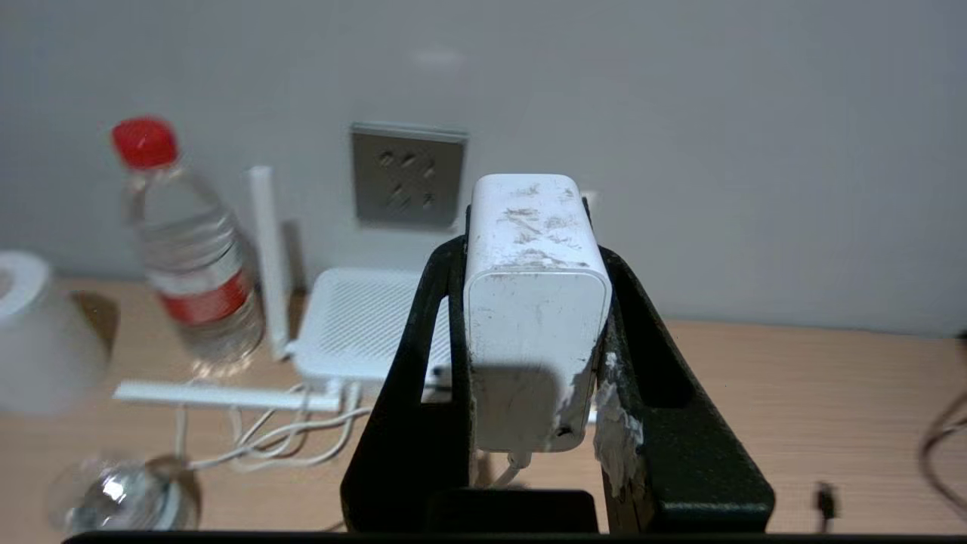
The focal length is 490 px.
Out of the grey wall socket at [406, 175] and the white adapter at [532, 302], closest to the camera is the white adapter.
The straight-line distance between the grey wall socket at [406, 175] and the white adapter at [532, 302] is 0.329 m.
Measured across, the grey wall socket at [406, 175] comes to 0.089 m.
